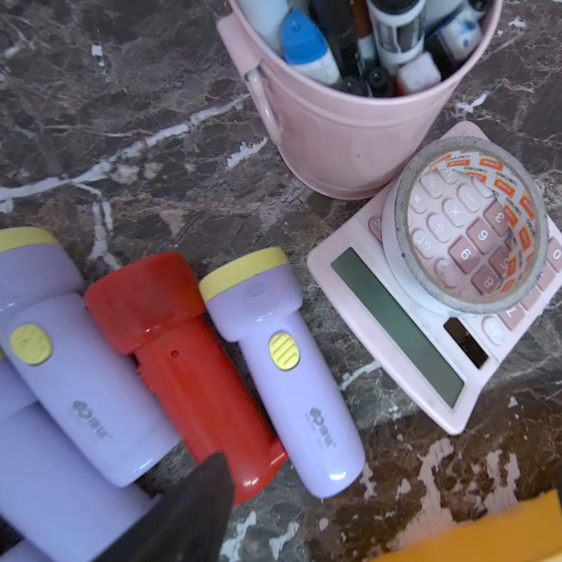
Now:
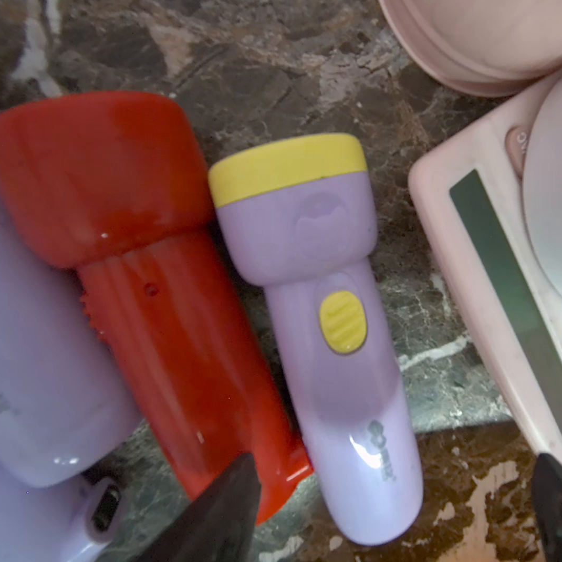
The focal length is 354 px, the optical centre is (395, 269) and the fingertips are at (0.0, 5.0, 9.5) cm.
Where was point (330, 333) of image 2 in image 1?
[277, 359]
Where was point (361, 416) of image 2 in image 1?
[304, 406]
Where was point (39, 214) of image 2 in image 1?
[115, 326]
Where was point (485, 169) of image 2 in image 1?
[356, 245]
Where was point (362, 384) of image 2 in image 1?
[302, 386]
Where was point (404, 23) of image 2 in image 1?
[302, 173]
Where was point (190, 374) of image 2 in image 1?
[202, 401]
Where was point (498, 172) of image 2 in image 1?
[366, 245]
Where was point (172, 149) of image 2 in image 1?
[178, 278]
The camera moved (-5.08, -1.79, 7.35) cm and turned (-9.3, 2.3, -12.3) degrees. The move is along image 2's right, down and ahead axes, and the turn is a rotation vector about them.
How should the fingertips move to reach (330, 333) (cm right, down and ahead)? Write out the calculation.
Match in image 1: (277, 359)
Lens distortion: small
Corrected for the turn = (277, 359) rotated by (9.3, -2.3, 12.3) degrees = (253, 273)
Parallax in x = 253 - 330 = -77 px
Pixels from centre = 253 - 395 = -142 px
Depth = (focal length * move right - pixels from centre * move ahead) / parallax = (354 * (-5.08) - (-142) * 7.35) / (-77) = (-1798.32 - (-1043.7)) / (-77) = -754.62 / (-77) = 9.8 cm
Right of the camera = (x - centre x) * depth / focal length = (330 - 395) * 9.8 / 354 = -1.8 cm
Down from the camera = (y - centre y) * depth / focal length = (333 - 269) * 9.8 / 354 = 1.8 cm
Offset = (right, down, depth) - fingertips = (-1.8, 1.8, 9.8) - (0.0, 5.0, 9.5) = (-1.8, -3.2, 0.3) cm
Would closing now pinch that exact spot? no
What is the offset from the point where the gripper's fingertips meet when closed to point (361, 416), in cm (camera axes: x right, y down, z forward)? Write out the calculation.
Match in image 1: (304, 406)
Lens distortion: small
Corrected for the turn = (304, 406) rotated by (9.3, -2.3, 12.3) degrees = (273, 322)
Parallax in y = 322 - 416 = -94 px
Pixels from centre = 322 - 269 = 53 px
Depth = (focal length * move down - pixels from centre * move ahead) / parallax = (354 * (-1.79) - 53 * 7.35) / (-94) = (-633.66 - 389.55) / (-94) = -1023.21 / (-94) = 10.9 cm
Right of the camera: about -1.0 cm
Down from the camera: about 4.2 cm
Offset = (right, down, depth) - fingertips = (-1.0, 4.2, 10.9) - (0.0, 5.0, 9.5) = (-1.0, -0.8, 1.4) cm
Would closing now pinch that exact spot? no
